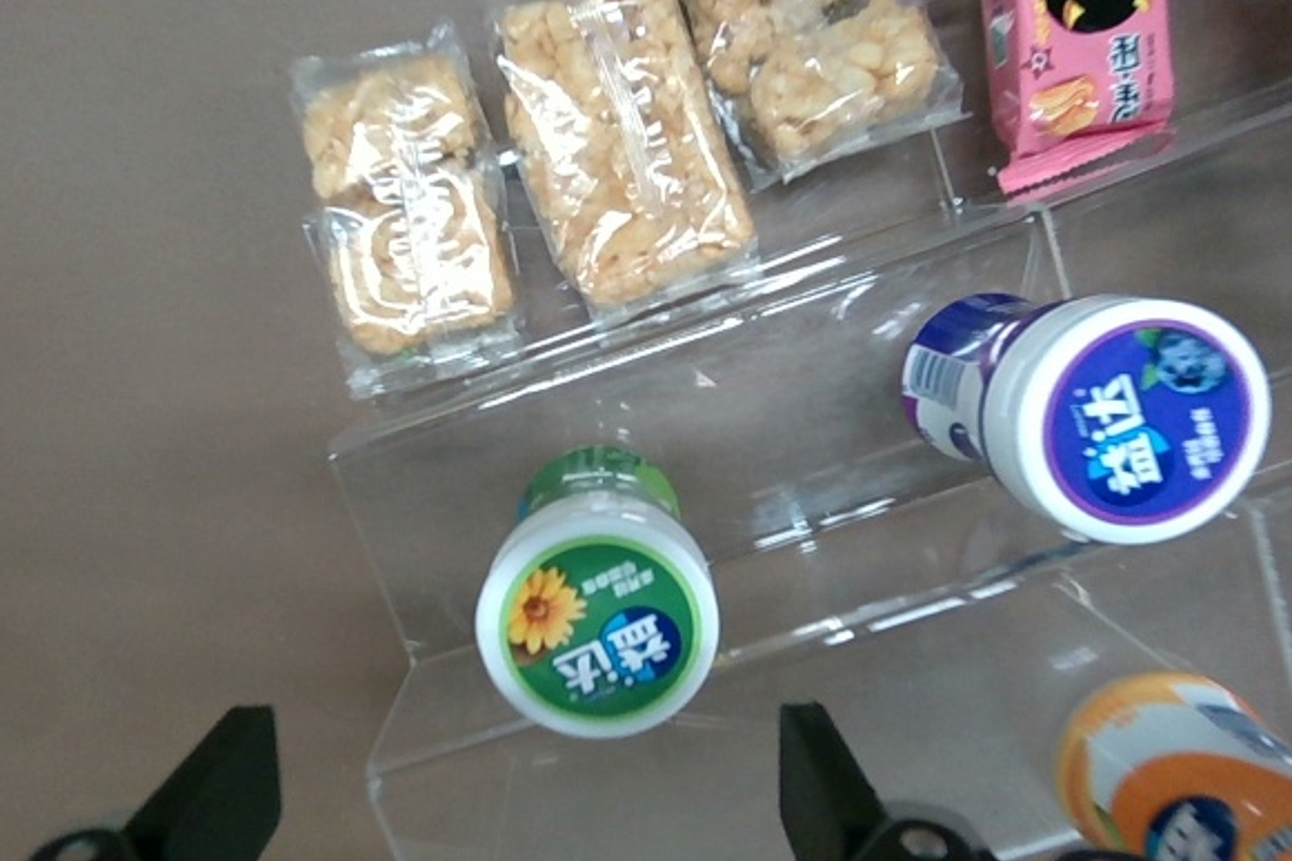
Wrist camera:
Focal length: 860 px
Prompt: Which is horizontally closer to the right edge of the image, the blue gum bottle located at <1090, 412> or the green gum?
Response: The blue gum bottle

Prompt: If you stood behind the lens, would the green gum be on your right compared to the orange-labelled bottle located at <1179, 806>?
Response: No

